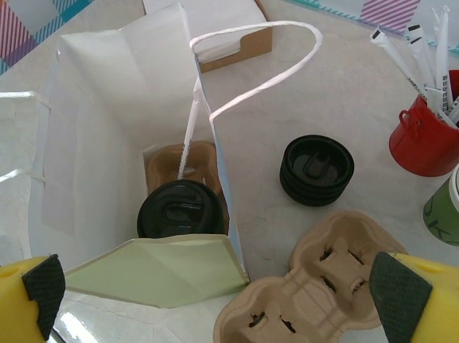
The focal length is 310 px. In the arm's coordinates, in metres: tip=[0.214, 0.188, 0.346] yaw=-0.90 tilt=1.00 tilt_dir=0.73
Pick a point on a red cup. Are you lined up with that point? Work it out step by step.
Red cup: pixel (427, 148)
Spot straight below the gripper: (239, 319)
Gap right in the image ≈ 0.246 m
Gap up in the image ≈ 0.188 m
Image right, in the arm's axes = (cos(yaw), sin(yaw)) = (cos(-0.90), sin(-0.90)) = (0.622, -0.783)
Image up, in the arm's axes = (-sin(yaw), cos(yaw)) = (0.783, 0.622)
Move = gap right × image right + gap up × image up = 0.246 × (0.622, -0.783) + 0.188 × (0.783, 0.622) = (0.300, -0.076) m
New position = tip + move = (0.214, 0.188) + (0.300, -0.076) = (0.514, 0.112) m
Length of the move = √(0.300² + (-0.076)²) = 0.309 m
Lined up (within 0.02 m)? 0.309 ≥ 0.02, so no
